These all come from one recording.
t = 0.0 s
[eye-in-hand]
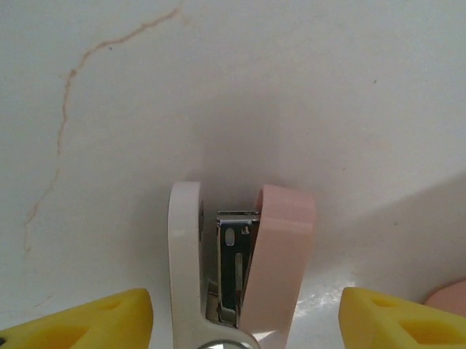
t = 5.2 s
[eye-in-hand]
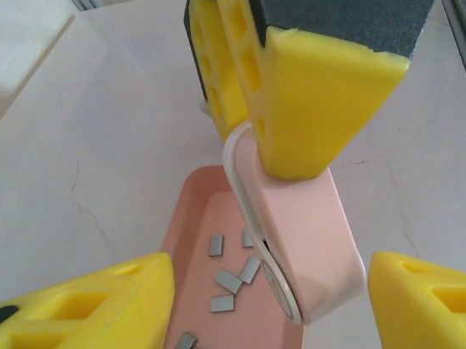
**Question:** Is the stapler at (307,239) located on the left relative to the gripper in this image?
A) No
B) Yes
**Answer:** A) No

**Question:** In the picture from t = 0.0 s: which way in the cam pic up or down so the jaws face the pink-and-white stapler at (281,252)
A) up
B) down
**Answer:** A) up

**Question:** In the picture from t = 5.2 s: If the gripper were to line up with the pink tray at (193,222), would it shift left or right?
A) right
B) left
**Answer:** B) left

